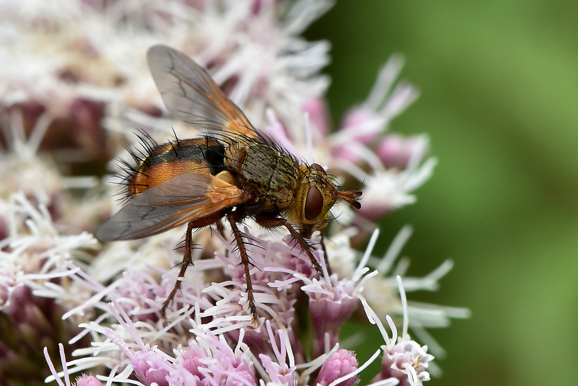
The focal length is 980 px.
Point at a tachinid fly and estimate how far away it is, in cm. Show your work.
Location: (219, 172)
Endpoints: (150, 138), (321, 228)
Span in the image = √((321 - 150)² + (228 - 138)²) = 193 px
Actual span ≈ 1.1 cm
Depth = focal length × actual span / span in the image = 980 × 1.1 / 193 = 5.6 cm
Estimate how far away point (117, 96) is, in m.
0.075
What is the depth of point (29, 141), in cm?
7.6
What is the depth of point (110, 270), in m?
0.063
